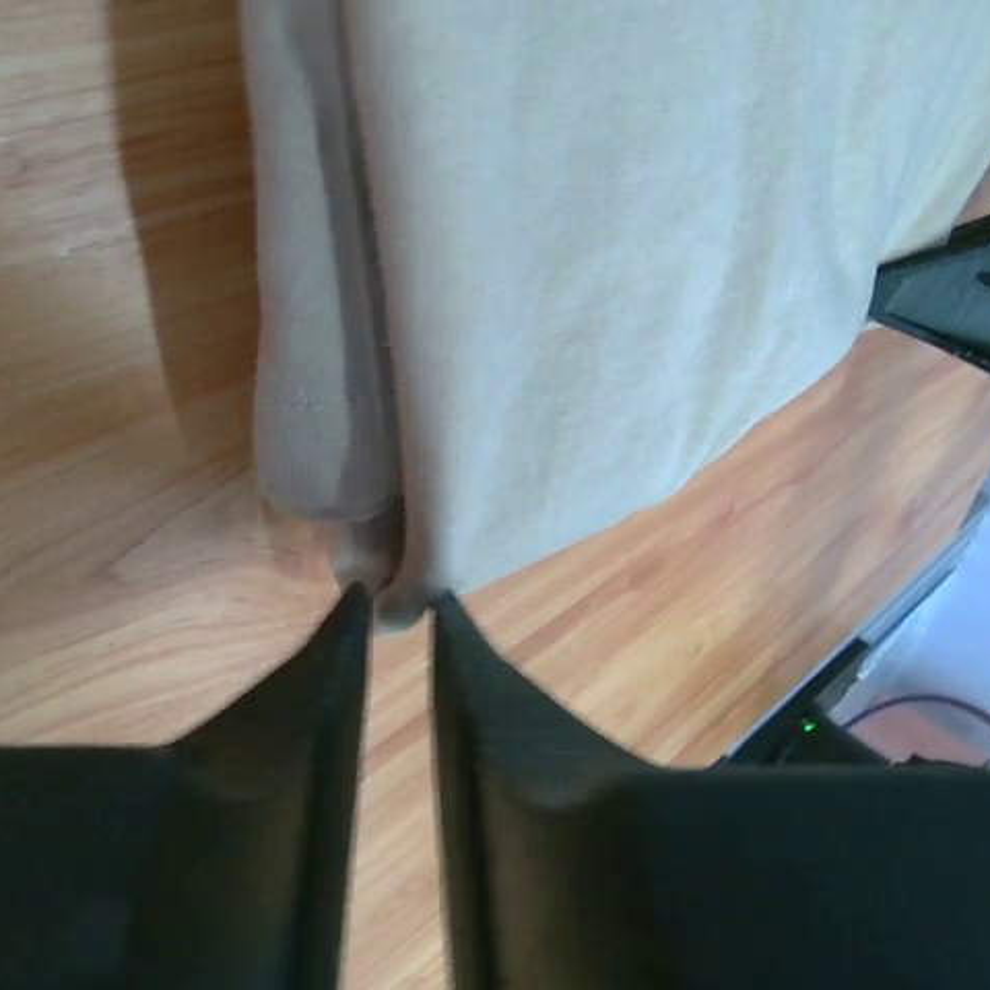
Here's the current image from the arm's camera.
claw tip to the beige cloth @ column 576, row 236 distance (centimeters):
7.9
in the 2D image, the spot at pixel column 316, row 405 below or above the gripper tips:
above
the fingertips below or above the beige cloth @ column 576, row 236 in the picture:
below
